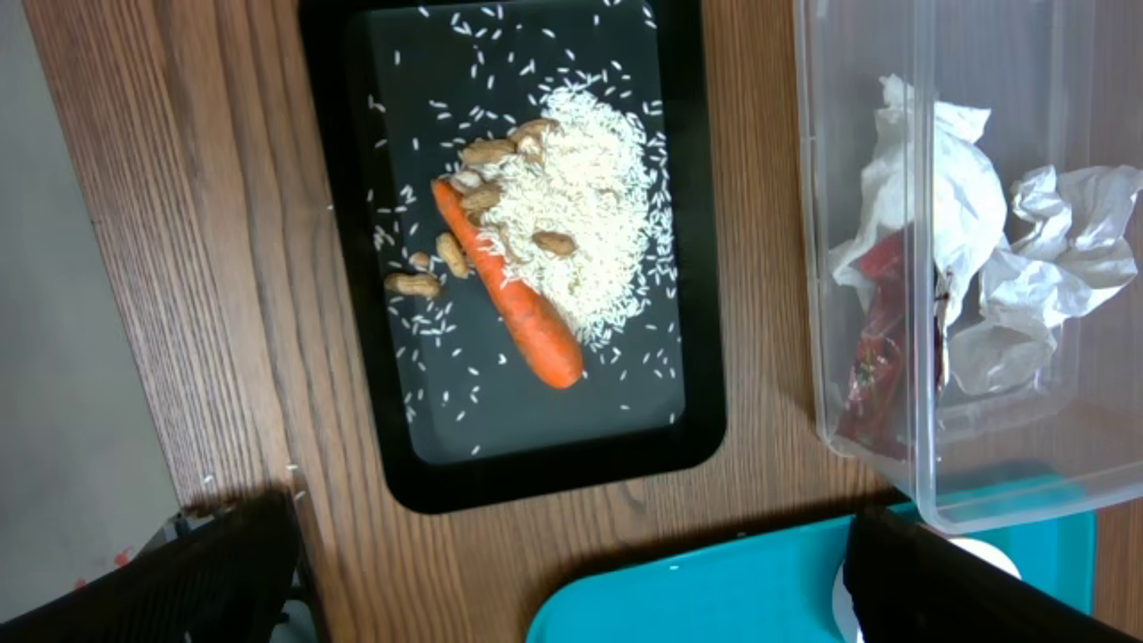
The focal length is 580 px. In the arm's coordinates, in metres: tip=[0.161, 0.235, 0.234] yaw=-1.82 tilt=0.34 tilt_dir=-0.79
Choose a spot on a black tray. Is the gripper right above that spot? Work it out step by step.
Black tray: pixel (538, 440)
Spot straight below the gripper: (495, 314)
Gap right in the picture ≈ 0.025 m
Gap up in the picture ≈ -0.076 m
Picture right, in the arm's axes = (cos(yaw), sin(yaw)) = (cos(-1.82), sin(-1.82)) = (-0.247, -0.969)
Picture up, in the arm's axes = (-sin(yaw), cos(yaw)) = (0.969, -0.247)
Move = gap right · picture right + gap up · picture up = 0.025 · (-0.247, -0.969) + (-0.076) · (0.969, -0.247) = (-0.080, -0.005) m
Goal = tip + move = (0.161, 0.235) + (-0.080, -0.005) = (0.081, 0.230) m
Length of the move = √((-0.080)² + (-0.005)²) = 0.080 m
Lined up (within 0.02 m)? 0.080 ≥ 0.02, so no
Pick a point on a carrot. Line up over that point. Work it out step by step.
Carrot: pixel (545, 342)
Spot straight below the gripper: (495, 314)
Gap right in the picture ≈ 0.025 m
Gap up in the picture ≈ -0.012 m
Picture right, in the arm's axes = (cos(yaw), sin(yaw)) = (cos(-1.82), sin(-1.82)) = (-0.247, -0.969)
Picture up, in the arm's axes = (-sin(yaw), cos(yaw)) = (0.969, -0.247)
Move = gap right · picture right + gap up · picture up = 0.025 · (-0.247, -0.969) + (-0.012) · (0.969, -0.247) = (-0.018, -0.021) m
Goal = tip + move = (0.161, 0.235) + (-0.018, -0.021) = (0.143, 0.214) m
Length of the move = √((-0.018)² + (-0.021)²) = 0.028 m
Lined up to begin with (within 0.02 m)? 0.028 ≥ 0.02, so no
